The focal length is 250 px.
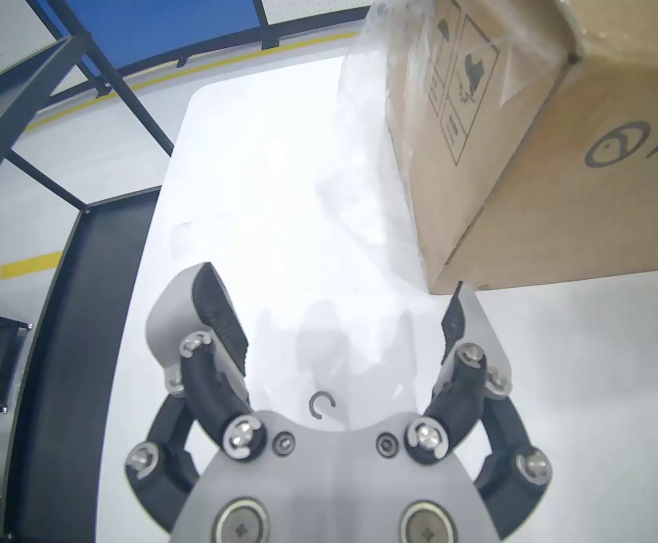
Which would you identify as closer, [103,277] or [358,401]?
[358,401]

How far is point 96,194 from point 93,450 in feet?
4.735

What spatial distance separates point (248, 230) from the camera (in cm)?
24.6

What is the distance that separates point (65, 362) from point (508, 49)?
649 millimetres

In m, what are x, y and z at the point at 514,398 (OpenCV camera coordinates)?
(0.118, 0.084, 0.155)

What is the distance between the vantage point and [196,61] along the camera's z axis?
180.5cm

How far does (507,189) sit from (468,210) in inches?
0.77

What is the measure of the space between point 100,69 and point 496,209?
64.6 centimetres

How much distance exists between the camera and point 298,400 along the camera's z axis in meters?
0.174

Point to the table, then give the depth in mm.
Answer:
[240,199], 266 mm

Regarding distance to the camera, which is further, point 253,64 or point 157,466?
point 253,64

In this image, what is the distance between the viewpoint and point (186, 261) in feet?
0.782

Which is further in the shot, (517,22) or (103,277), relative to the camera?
(103,277)

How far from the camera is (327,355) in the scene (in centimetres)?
18.5

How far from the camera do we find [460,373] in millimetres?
76

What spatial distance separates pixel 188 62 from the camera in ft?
5.935

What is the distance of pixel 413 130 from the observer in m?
0.179

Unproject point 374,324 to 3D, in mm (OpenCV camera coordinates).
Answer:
(31, 41, 190)
